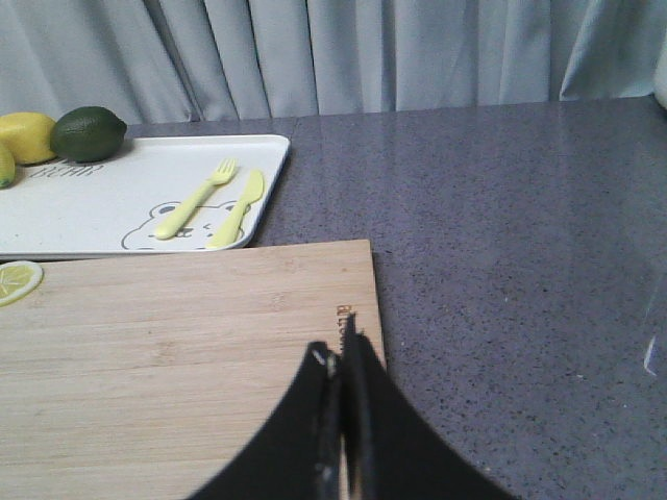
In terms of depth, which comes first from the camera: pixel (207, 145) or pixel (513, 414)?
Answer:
pixel (513, 414)
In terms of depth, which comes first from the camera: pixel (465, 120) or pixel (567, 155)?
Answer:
pixel (567, 155)
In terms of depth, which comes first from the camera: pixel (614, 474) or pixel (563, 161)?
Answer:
pixel (614, 474)
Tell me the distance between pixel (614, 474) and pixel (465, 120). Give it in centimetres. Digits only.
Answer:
51.0
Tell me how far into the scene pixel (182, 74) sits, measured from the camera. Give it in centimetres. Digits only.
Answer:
73.4
